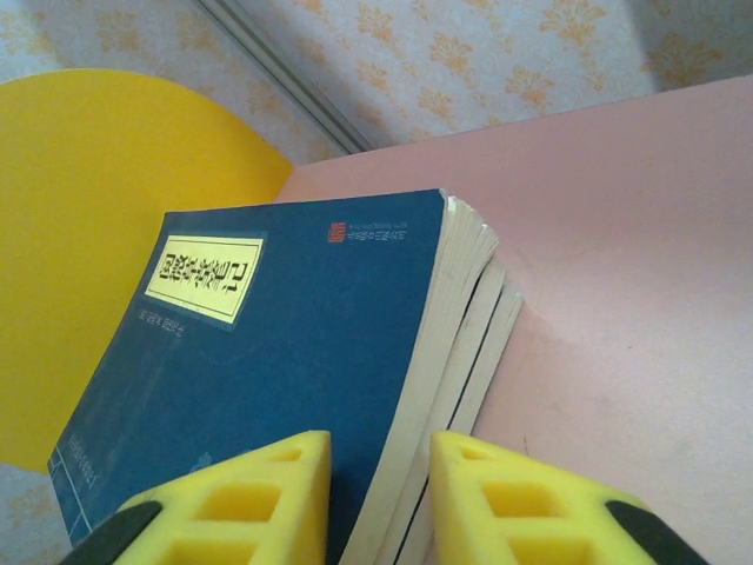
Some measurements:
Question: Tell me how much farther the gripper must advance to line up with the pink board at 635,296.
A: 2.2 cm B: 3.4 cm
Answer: A

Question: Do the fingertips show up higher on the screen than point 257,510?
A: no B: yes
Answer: B

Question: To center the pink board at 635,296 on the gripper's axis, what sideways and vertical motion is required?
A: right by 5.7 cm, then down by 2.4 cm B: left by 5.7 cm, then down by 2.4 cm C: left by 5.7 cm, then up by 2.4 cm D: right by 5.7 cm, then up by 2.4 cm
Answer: D

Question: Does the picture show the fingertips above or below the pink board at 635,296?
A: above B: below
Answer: B

